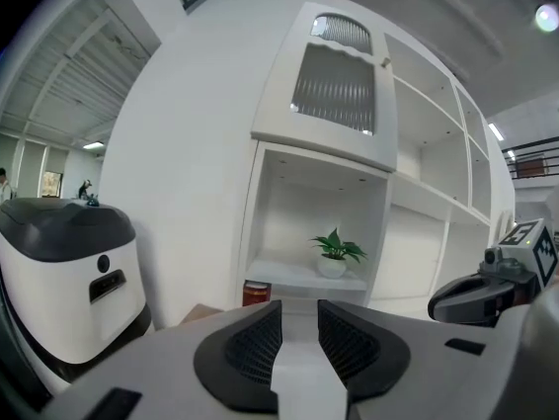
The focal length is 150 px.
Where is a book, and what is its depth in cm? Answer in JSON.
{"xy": [256, 294], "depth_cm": 25.3}
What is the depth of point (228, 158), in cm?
52.6
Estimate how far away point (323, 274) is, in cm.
29.9
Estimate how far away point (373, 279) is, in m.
0.297
